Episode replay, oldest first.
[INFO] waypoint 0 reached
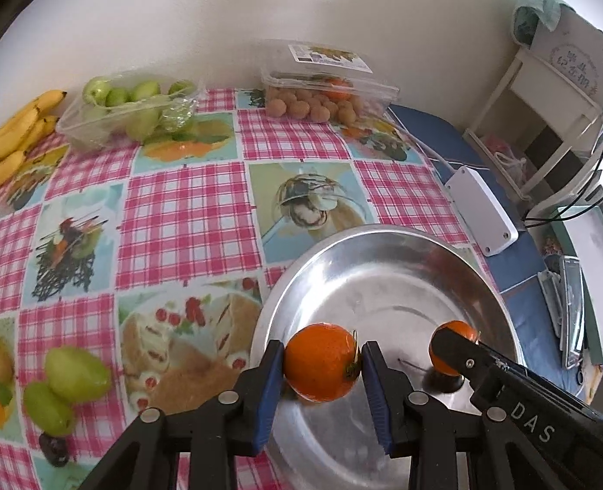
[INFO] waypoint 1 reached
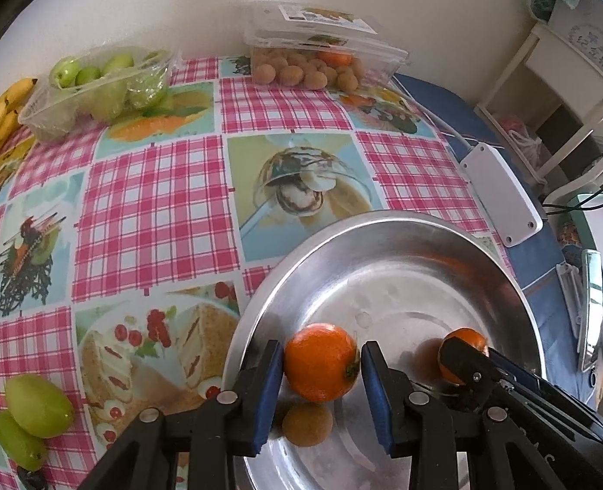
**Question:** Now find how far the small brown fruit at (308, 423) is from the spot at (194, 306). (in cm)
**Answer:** 8.9

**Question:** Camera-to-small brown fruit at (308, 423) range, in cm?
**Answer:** 10.6

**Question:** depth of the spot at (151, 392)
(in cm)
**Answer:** 11.4

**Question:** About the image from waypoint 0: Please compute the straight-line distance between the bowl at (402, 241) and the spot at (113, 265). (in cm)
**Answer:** 24.3

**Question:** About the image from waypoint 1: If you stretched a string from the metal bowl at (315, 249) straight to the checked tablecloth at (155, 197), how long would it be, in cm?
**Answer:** 12.4

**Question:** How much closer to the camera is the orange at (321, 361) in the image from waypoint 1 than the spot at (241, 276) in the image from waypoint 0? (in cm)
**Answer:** 9.9

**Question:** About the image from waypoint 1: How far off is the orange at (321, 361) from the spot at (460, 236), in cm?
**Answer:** 13.7

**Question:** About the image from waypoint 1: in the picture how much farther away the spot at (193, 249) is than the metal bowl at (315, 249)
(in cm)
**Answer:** 2.2

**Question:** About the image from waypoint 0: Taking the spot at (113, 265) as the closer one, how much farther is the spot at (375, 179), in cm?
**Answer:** 11.2

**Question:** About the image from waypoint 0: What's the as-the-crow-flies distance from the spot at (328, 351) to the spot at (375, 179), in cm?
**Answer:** 23.7

